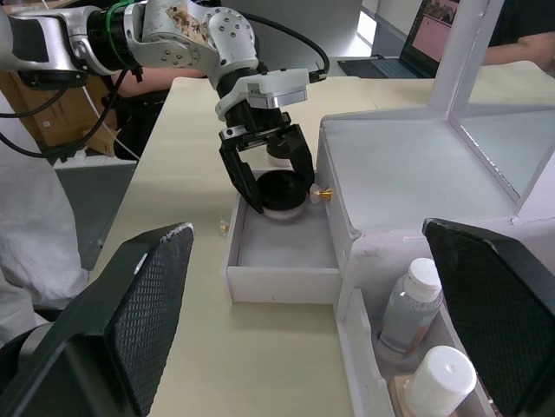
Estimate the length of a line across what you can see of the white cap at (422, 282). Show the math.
Physical span ≈ 2.8 cm
Endpoints: (422, 258), (422, 301)
Apparent span = 301 − 258 = 43 px
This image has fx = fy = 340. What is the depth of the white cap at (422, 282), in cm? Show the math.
Distance = focal length × physical span / apparent span = 340 × 2.8 / 43 = 22.1 cm
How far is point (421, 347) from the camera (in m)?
0.26
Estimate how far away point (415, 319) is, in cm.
22.7
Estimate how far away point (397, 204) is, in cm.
25.5
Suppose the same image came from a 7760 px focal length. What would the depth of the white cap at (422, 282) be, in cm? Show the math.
Distance = focal length × physical span / apparent span = 7760 × 2.8 / 43 = 505.3 cm
